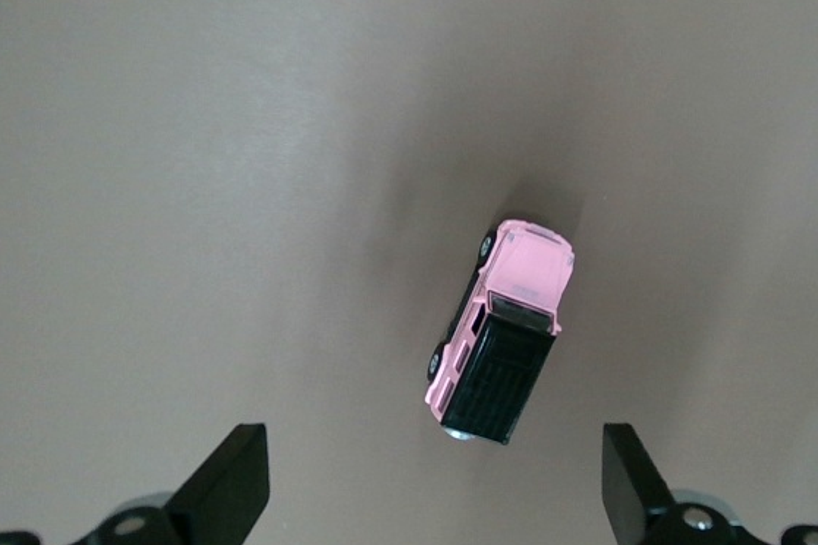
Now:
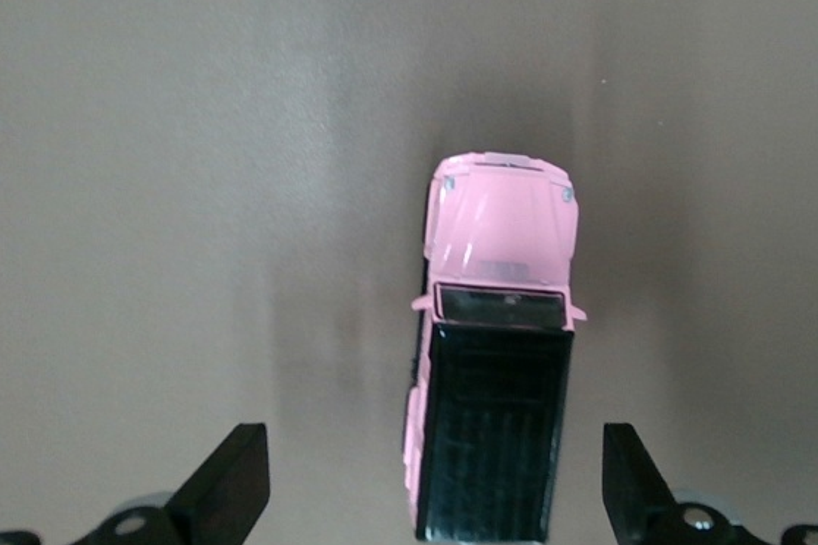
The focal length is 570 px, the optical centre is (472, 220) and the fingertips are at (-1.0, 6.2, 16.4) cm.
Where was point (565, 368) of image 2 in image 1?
[546, 354]
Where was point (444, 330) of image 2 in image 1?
[491, 318]
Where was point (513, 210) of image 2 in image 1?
[539, 262]
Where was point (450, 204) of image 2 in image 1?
[507, 249]
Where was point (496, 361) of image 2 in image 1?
[513, 341]
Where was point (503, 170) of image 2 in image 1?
[540, 238]
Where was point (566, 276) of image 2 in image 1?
[556, 304]
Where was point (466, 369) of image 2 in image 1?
[497, 342]
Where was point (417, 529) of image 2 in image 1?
[441, 420]
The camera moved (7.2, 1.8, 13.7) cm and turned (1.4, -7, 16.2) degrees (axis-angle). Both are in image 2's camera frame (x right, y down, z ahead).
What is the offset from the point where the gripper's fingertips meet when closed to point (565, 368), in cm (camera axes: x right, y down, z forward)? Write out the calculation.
Match in image 1: (546, 354)
Lens distortion: small
Corrected for the turn = (546, 354) rotated by (-1.4, 7, -16.2) degrees = (656, 336)
Disparity in x = 656 − 565 = 91 px
Pixels from centre = 656 − 472 = 184 px
Depth = (focal length × move right − pixels from centre × move ahead) / disparity = (570 × 7.2 − 184 × 13.7) / 91 = (4104 − 2520.8) / 91 = 1583.2 / 91 = 17.4 cm
Right of the camera = (x − centre x) × depth / focal length = (565 − 472) × 17.4 / 570 = 2.8 cm
Down from the camera = (y − centre y) × depth / focal length = (368 − 220) × 17.4 / 570 = 4.5 cm
From the fingertips = (right, down, depth) − fingertips = (2.8, 4.5, 17.4) − (-1.0, 6.2, 16.4) = (3.8, -1.7, 1.0) cm
Between the fingers? maybe
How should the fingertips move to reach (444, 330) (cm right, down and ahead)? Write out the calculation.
Match in image 1: (491, 318)
Lens distortion: small
Corrected for the turn = (491, 318) rotated by (-1.4, 7, -16.2) degrees = (590, 314)
Disparity in x = 590 − 444 = 146 px
Pixels from centre = 590 − 472 = 118 px
Depth = (focal length × move right − pixels from centre × move ahead) / disparity = (570 × 7.2 − 118 × 13.7) / 146 = (4104 − 1616.6) / 146 = 2487.4 / 146 = 17.0 cm
Right of the camera = (x − centre x) × depth / focal length = (444 − 472) × 17.0 / 570 = -0.8 cm
Down from the camera = (y − centre y) × depth / focal length = (330 − 220) × 17.0 / 570 = 3.3 cm
From the fingertips = (right, down, depth) − fingertips = (-0.8, 3.3, 17.0) − (-1.0, 6.2, 16.4) = (0.2, -2.9, 0.6) cm
Between the fingers? no
